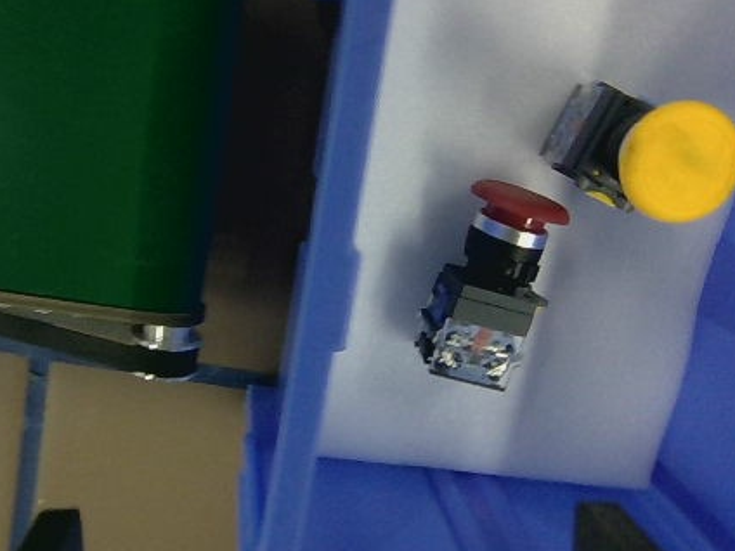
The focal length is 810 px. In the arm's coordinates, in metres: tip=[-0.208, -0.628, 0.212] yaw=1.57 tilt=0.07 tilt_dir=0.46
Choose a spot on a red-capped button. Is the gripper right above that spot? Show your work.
Red-capped button: at (515, 207)
Where the gripper would land: (296, 387)
Offset right in the image: about 0.084 m
Offset up in the image: about 0.041 m
Image right, in the arm's axes = (cos(yaw), sin(yaw)) = (cos(1.57), sin(1.57)) = (0.001, 1.000)
Image up, in the arm's axes = (-sin(yaw), cos(yaw)) = (-1.000, 0.001)
Move = offset right * image right + offset up * image up = 0.084 * (0.001, 1.000) + 0.041 * (-1.000, 0.001) = (-0.041, 0.084) m
Goal = tip + move = (-0.208, -0.628) + (-0.041, 0.084) = (-0.249, -0.544) m
Length of the move = sqrt((-0.041)^2 + 0.084^2) = 0.093 m
Lined up (within 0.02 m)? 0.093 >= 0.02, so no
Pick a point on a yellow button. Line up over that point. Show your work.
Yellow button: at (682, 158)
Where the gripper would land: (296, 387)
Offset right in the image: about 0.123 m
Offset up in the image: about 0.060 m
Image right, in the arm's axes = (cos(yaw), sin(yaw)) = (cos(1.57), sin(1.57)) = (0.001, 1.000)
Image up, in the arm's axes = (-sin(yaw), cos(yaw)) = (-1.000, 0.001)
Move = offset right * image right + offset up * image up = 0.123 * (0.001, 1.000) + 0.060 * (-1.000, 0.001) = (-0.060, 0.123) m
Goal = tip + move = (-0.208, -0.628) + (-0.060, 0.123) = (-0.268, -0.505) m
Length of the move = sqrt((-0.060)^2 + 0.123^2) = 0.137 m
Lined up already (within 0.02 m)? 0.137 >= 0.02, so no
